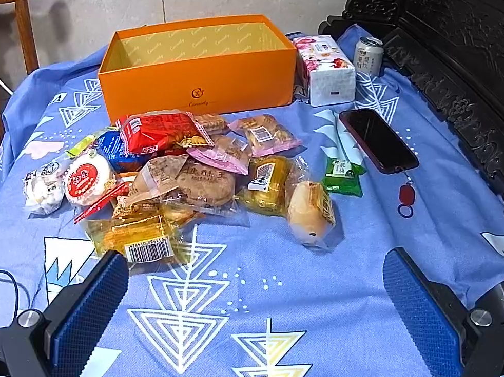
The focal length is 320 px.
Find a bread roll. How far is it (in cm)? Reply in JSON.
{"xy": [309, 211], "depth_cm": 33.9}
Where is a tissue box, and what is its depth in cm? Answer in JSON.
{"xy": [325, 69], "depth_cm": 53.4}
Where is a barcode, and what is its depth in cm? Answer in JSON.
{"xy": [140, 239], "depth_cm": 31.7}
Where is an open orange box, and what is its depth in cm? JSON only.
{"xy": [199, 83], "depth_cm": 50.2}
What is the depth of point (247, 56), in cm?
49.3
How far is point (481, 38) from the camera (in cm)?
40.7
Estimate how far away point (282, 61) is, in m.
0.515
